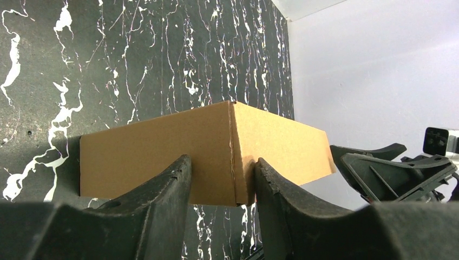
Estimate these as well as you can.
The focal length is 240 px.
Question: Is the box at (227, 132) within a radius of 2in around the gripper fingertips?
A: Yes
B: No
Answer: A

